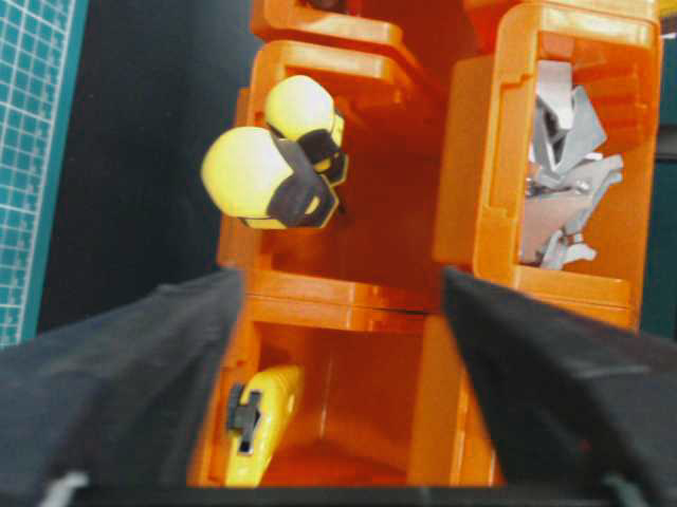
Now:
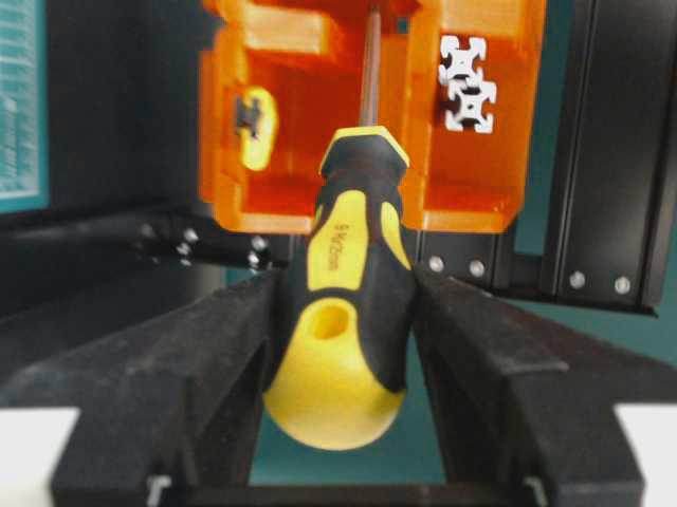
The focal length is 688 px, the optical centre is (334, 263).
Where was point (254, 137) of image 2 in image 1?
[244, 452]
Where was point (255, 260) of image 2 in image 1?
out of view
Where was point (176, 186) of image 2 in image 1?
hidden
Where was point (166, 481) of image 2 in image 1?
on the gripper
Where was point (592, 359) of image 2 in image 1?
on the gripper
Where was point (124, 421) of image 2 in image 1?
on the gripper
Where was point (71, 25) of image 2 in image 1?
[82, 258]
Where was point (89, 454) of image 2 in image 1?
on the gripper
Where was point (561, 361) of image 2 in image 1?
on the gripper
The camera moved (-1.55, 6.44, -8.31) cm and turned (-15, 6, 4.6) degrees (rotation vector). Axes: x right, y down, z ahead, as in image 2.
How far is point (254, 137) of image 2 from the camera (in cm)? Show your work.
In image 1: (244, 452)
Lens distortion: small
Corrected for the turn = (244, 452) rotated by (15, -6, -4.6) degrees = (182, 278)
Shift in y = 278 − 137 = 141 px
Pixels from centre = 278 − 263 = 15 px
Depth = (focal length × move down − pixels from centre × move ahead) / shift = (688 × 6.44 − 15 × (-8.31)) / 141 = (4430.72 − (-124.65)) / 141 = 4555.37 / 141 = 32.3 cm
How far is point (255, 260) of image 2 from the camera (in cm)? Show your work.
In image 1: out of view, so can't triangulate
Estimated depth ≈ 51.0 cm
